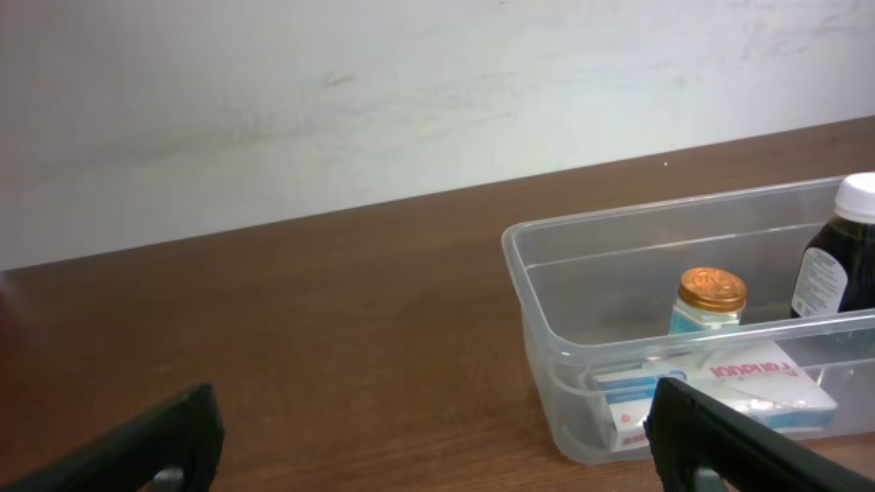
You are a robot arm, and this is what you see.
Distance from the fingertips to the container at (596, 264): 26.0 centimetres.
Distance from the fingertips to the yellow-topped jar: 27.5 centimetres.
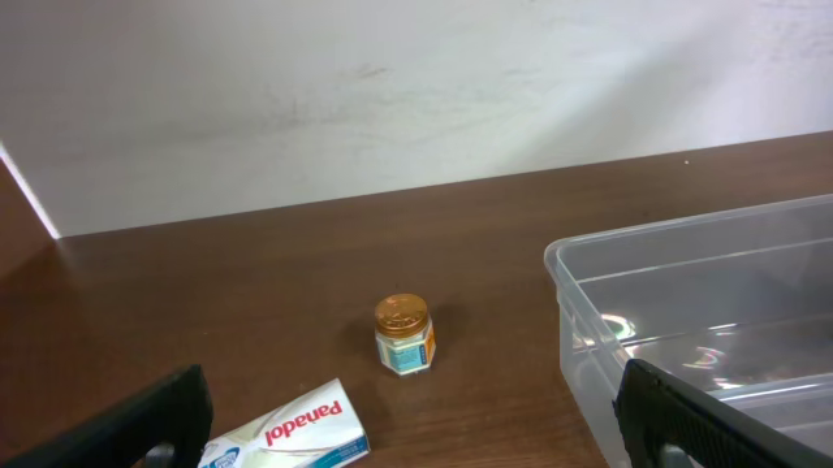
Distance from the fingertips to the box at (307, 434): 19.7 centimetres.
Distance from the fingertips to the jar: 21.7 centimetres.
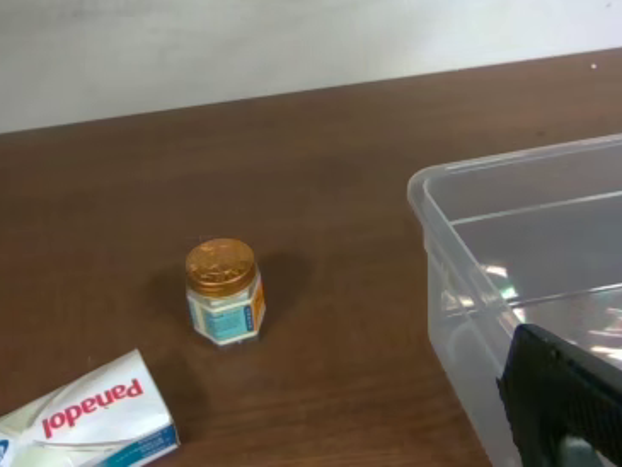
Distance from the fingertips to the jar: 21.7 centimetres.
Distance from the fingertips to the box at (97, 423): 19.7 centimetres.
